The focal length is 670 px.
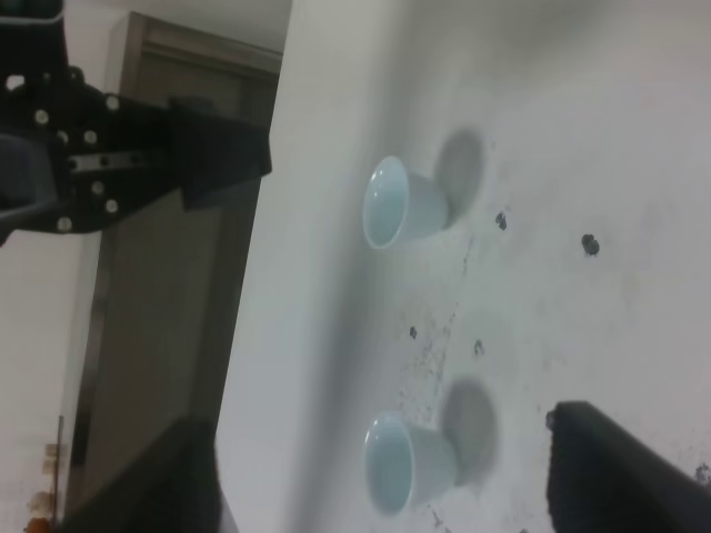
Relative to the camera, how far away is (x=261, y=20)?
1.523 m

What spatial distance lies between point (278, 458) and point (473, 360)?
32.5 cm

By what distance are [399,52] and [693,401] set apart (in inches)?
13.39

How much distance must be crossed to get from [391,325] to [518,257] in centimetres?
13.8

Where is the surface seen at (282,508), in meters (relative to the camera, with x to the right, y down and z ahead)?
(-0.068, 0.217, 0.616)

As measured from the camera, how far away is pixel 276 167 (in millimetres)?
750

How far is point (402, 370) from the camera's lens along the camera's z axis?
448 millimetres

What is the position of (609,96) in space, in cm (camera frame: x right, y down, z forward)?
(11.3, -7.8, 30.9)

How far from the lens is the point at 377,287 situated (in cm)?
49.6

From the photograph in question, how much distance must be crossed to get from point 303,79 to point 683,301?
0.512 m

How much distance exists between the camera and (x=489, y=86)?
39.4 centimetres

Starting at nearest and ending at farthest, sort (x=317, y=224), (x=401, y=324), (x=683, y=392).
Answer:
1. (x=683, y=392)
2. (x=401, y=324)
3. (x=317, y=224)

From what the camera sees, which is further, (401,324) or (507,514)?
(401,324)

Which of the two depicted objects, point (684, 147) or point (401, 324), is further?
point (401, 324)

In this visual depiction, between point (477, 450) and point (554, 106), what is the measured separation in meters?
0.185

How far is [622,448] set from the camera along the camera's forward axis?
0.309 feet

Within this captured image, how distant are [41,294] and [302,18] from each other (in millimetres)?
1159

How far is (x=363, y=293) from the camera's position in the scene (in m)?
0.513

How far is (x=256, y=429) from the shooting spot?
0.708 m

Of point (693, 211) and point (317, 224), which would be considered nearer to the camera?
point (693, 211)

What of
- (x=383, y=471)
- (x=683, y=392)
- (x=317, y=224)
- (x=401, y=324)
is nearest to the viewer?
(x=683, y=392)

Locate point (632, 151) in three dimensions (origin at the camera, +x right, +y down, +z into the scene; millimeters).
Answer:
(117, -50, 292)

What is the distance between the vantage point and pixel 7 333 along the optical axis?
159.8 centimetres
